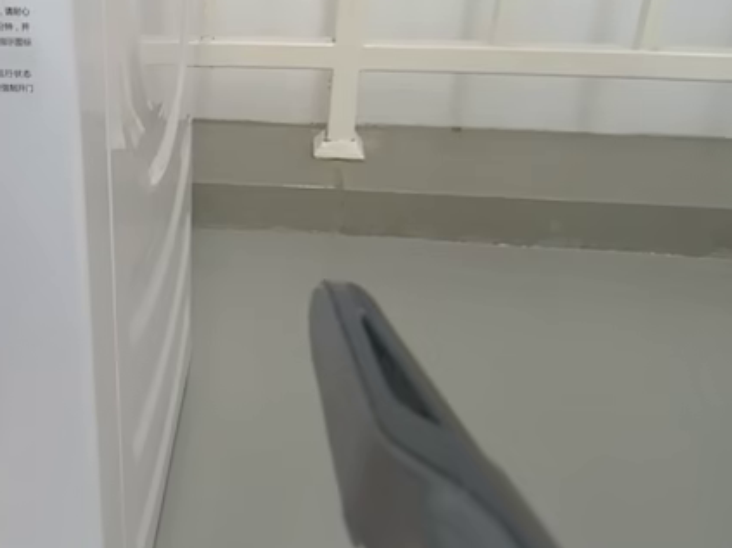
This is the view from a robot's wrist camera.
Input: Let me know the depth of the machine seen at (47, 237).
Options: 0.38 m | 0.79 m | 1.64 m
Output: 0.38 m
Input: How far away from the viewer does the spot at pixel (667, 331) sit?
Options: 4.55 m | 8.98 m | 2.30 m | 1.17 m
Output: 1.17 m
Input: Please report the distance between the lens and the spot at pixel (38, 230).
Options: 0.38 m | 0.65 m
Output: 0.38 m
